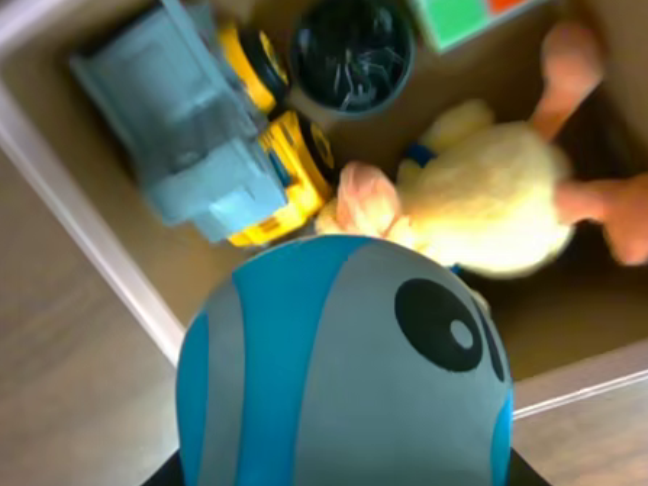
Question: Determine whether the spot at 260,433 is positioned at a distance of less than 1 inch from the camera. Yes or no?
Answer: No

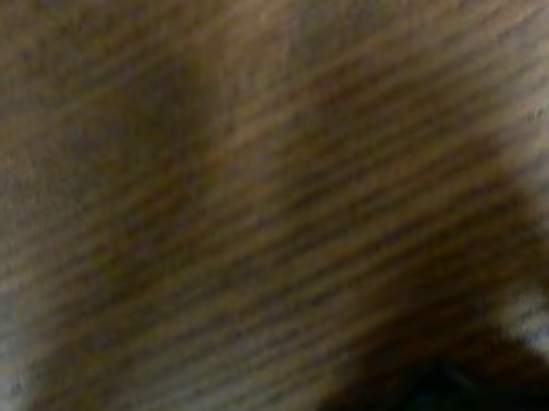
Question: Determine whether the spot at 268,405 is positioned at a distance of less than 2 inches from the camera. Yes or no?
Answer: No

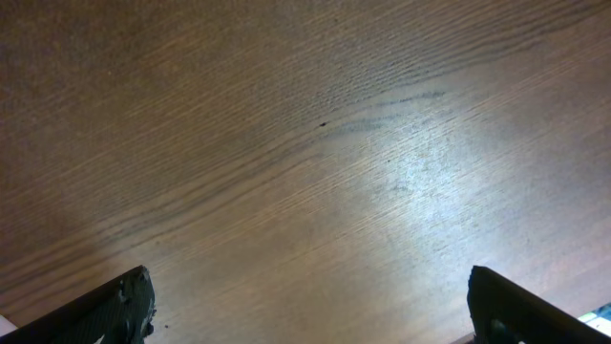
Question: Determine whether the spot at 423,74 is positioned at a distance of less than 18 inches from the camera. Yes or no?
Answer: Yes

